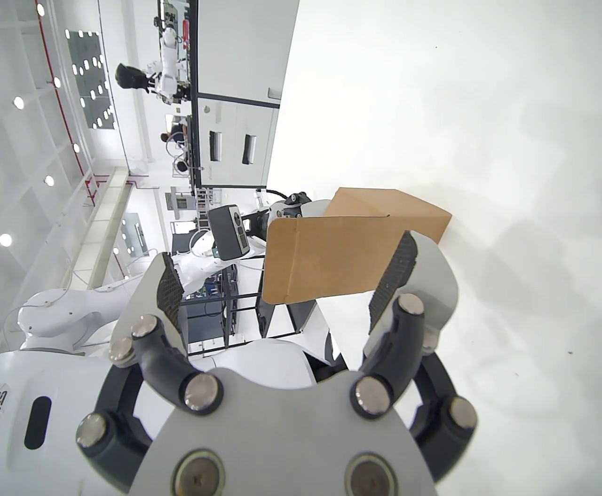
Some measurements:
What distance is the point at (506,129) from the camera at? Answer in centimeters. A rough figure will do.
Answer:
17 centimeters
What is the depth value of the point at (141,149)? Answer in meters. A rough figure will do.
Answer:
5.75 meters
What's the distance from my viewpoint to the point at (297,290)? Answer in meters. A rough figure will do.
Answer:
0.19 meters
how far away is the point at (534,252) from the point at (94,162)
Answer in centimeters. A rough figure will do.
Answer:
777 centimeters
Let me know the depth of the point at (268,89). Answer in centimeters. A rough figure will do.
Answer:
80 centimeters
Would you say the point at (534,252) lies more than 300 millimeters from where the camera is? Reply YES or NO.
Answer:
NO
